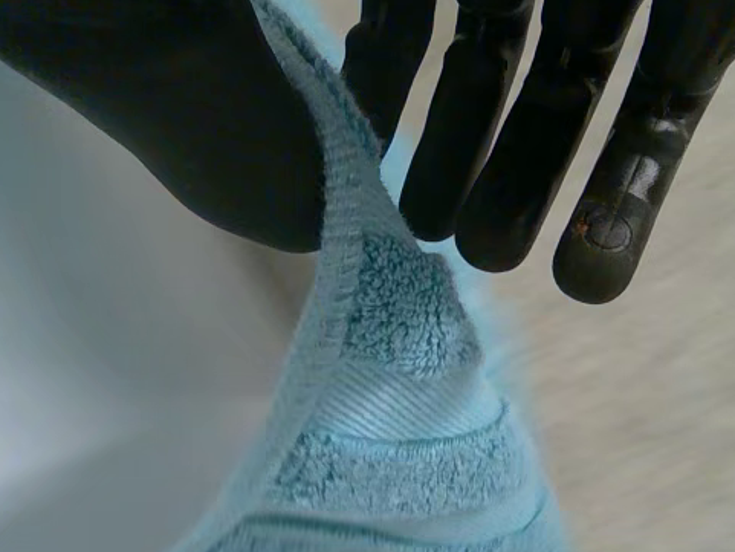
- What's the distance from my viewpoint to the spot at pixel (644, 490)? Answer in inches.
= 21.4
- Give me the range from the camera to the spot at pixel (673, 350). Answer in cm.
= 53.1
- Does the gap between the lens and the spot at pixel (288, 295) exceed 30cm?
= yes
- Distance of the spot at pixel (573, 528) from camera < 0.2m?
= no
